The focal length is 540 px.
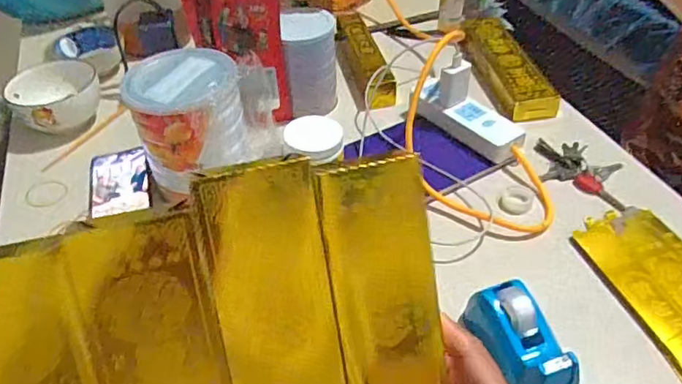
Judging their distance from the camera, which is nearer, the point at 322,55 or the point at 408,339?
the point at 408,339

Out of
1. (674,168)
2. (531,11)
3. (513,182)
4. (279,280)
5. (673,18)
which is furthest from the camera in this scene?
(531,11)

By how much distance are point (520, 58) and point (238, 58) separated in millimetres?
431

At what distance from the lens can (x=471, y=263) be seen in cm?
60.6

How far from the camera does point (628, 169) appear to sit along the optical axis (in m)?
0.706

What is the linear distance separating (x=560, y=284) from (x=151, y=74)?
50.8 cm

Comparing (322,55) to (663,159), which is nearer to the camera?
(322,55)

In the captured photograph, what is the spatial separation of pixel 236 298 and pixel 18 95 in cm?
68.1

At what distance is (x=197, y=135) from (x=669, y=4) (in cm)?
112.4

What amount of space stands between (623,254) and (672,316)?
8.0 cm

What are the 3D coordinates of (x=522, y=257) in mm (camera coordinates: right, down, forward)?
(203, 73, 607)

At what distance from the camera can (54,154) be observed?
75.7 cm

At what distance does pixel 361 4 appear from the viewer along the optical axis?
1.048 metres

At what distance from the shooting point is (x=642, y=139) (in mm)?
1039

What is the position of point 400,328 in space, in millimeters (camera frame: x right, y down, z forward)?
(37, 85, 338)

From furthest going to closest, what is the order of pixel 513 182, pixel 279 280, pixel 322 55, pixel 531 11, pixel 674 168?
pixel 531 11, pixel 674 168, pixel 322 55, pixel 513 182, pixel 279 280

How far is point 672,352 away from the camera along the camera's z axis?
0.509 meters

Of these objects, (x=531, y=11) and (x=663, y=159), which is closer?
(x=663, y=159)

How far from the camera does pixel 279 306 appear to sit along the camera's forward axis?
321 mm

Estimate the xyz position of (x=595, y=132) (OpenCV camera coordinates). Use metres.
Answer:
(0.367, -0.086, 0.785)

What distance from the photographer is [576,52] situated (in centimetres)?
145.3

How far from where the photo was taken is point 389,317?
13.26 inches

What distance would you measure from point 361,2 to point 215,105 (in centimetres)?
55.2
